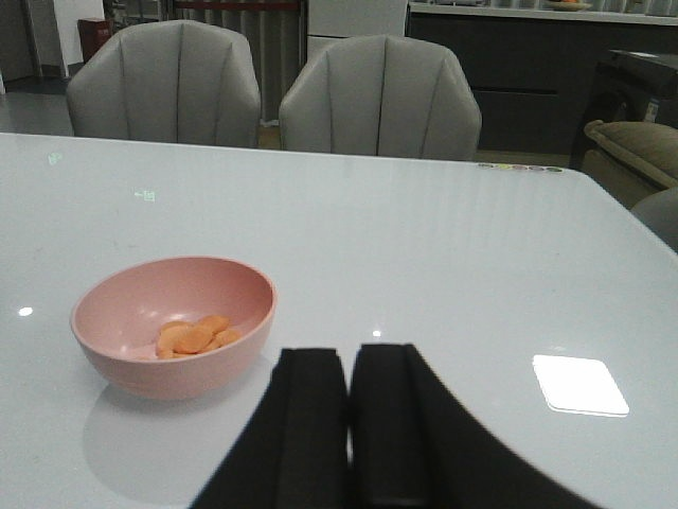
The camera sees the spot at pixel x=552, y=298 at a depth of 504 mm.
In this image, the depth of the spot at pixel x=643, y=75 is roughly 1689 mm.
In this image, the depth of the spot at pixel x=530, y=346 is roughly 434 mm.
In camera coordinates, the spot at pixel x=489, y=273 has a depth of 545 mm.
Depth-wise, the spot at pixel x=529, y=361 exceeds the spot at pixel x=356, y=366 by 316 mm.
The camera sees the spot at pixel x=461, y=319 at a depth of 464 mm.
